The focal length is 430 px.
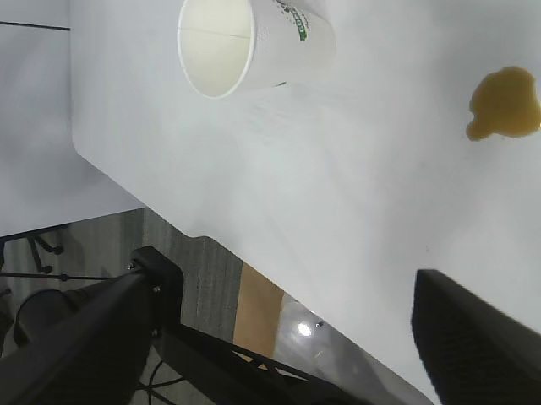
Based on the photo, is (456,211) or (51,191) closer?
(456,211)

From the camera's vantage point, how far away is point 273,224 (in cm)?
44.3

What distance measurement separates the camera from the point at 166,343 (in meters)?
0.592

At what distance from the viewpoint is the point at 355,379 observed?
2.176 feet

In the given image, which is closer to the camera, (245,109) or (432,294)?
(432,294)

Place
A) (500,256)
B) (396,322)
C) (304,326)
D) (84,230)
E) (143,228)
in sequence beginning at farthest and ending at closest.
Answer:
(84,230) > (143,228) > (304,326) > (396,322) > (500,256)

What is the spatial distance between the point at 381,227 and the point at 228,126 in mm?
200

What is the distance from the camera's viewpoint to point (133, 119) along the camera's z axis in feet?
1.911

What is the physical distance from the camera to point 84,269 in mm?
2665

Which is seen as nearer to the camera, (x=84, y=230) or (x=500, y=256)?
(x=500, y=256)

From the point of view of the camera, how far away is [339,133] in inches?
14.87

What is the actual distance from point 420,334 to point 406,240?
9.61 inches

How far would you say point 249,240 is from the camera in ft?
1.541

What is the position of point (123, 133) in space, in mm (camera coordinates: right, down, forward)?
(-207, -83, 604)

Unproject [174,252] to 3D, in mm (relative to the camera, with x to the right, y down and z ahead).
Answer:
(-463, 280, 2034)

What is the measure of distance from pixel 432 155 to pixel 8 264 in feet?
12.367

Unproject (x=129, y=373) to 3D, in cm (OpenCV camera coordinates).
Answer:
(-3.5, 4.4, 10.7)

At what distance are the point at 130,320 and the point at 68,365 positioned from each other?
0.029 m

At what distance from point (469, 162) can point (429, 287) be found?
0.756 ft

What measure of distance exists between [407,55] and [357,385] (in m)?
0.517

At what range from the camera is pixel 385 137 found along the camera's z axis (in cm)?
35.0

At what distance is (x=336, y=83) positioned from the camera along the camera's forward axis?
373 millimetres

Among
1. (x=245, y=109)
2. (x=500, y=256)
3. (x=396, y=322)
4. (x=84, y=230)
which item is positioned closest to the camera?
(x=500, y=256)
